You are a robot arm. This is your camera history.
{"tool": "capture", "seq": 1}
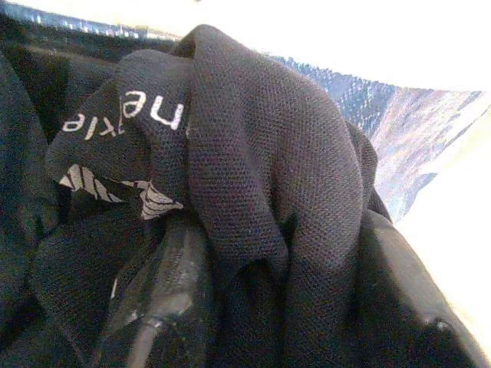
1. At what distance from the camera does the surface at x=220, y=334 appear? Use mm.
The camera is separated from the surface at x=220, y=334 by 72mm.
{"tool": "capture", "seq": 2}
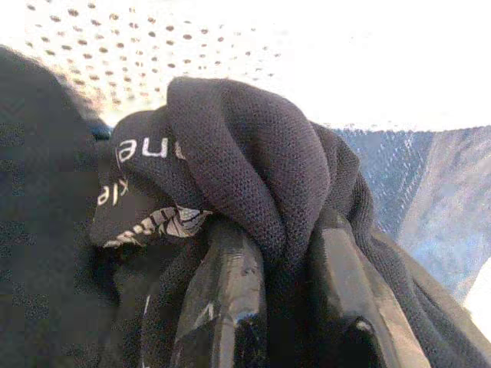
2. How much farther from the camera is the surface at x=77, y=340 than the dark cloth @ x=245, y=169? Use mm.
The camera's distance to the surface at x=77, y=340 is greater than its distance to the dark cloth @ x=245, y=169 by 25mm.
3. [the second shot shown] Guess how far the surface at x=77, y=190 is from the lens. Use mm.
The image puts the surface at x=77, y=190 at a depth of 132mm.
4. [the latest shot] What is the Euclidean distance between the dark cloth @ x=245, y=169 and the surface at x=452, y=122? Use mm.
The real-world distance between the dark cloth @ x=245, y=169 and the surface at x=452, y=122 is approximately 226mm.
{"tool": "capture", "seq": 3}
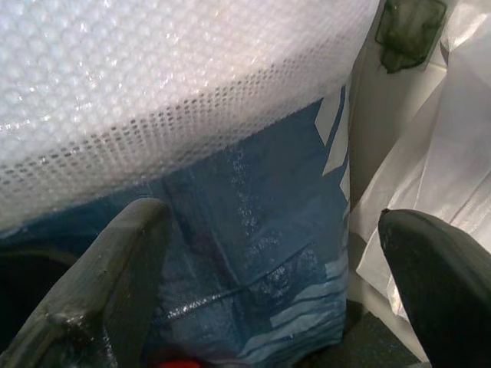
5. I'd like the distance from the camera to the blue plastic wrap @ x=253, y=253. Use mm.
The camera sees the blue plastic wrap @ x=253, y=253 at a depth of 410mm.
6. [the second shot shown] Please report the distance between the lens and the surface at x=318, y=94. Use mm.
The range from the camera to the surface at x=318, y=94 is 182mm.
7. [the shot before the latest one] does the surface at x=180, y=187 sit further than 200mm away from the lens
no
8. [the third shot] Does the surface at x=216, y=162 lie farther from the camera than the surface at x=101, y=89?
yes
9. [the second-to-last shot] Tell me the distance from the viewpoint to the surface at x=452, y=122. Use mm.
The surface at x=452, y=122 lies at roughly 234mm from the camera.
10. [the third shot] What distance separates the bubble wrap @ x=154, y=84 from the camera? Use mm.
The scene depth at the bubble wrap @ x=154, y=84 is 223mm.
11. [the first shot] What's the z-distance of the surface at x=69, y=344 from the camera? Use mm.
The range from the camera to the surface at x=69, y=344 is 98mm.
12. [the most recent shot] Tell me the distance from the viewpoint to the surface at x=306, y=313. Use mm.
Relative to the camera, the surface at x=306, y=313 sits at a depth of 544mm.
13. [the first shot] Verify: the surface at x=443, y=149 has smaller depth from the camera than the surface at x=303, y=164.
no
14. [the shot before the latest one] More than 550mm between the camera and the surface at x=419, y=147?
no
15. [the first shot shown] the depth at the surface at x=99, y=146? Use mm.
As far as I can tell, the surface at x=99, y=146 is 87mm from the camera.
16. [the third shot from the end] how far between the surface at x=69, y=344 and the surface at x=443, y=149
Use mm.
The distance separating the surface at x=69, y=344 and the surface at x=443, y=149 is roughly 386mm.
